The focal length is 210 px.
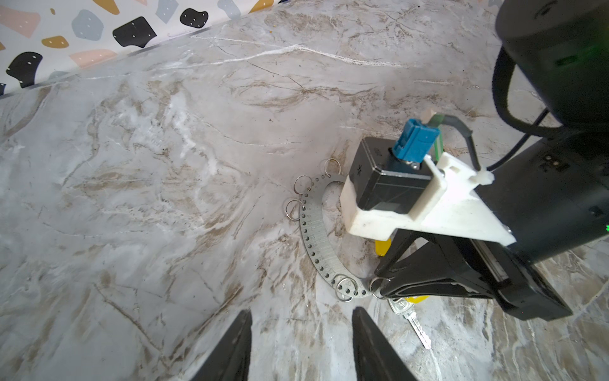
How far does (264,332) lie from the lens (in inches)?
7.70

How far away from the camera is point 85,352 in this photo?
181 millimetres

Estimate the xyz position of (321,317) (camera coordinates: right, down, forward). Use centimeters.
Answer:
(2.0, 10.4, 20.3)

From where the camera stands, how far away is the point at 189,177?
25.3cm

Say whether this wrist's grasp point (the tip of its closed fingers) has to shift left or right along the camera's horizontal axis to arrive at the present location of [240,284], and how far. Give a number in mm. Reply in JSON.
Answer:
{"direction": "left", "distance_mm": 58}

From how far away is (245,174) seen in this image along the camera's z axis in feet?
0.848

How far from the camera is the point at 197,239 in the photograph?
0.738 feet

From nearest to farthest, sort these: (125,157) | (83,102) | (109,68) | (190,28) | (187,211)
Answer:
(187,211) → (125,157) → (83,102) → (109,68) → (190,28)

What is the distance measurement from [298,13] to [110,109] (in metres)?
0.351

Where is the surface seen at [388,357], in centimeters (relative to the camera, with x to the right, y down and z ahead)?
(2.7, 4.5, 6.5)

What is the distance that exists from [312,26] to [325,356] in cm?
47.0

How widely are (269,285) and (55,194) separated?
0.257 metres

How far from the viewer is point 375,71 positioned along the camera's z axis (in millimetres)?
348

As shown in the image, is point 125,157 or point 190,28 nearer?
point 125,157

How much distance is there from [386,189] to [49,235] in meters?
0.323

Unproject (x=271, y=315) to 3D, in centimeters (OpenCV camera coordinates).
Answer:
(-2.7, 10.1, 20.1)

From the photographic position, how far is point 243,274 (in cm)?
21.4

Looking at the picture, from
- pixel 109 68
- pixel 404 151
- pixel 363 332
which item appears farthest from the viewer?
pixel 109 68

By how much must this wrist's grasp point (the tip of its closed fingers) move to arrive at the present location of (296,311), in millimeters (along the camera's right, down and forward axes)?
(-3, 48, 110)

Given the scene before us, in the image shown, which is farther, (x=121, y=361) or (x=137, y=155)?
(x=137, y=155)

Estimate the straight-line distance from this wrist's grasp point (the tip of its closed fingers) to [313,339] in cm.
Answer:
12.3

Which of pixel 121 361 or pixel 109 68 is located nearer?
pixel 121 361

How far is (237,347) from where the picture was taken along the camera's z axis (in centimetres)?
7.1

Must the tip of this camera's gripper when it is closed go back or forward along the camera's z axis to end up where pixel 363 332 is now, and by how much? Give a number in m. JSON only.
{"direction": "back", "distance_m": 0.017}

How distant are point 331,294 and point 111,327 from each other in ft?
0.667

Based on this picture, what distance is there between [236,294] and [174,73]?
314 millimetres

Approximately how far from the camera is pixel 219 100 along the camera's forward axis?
0.996 ft
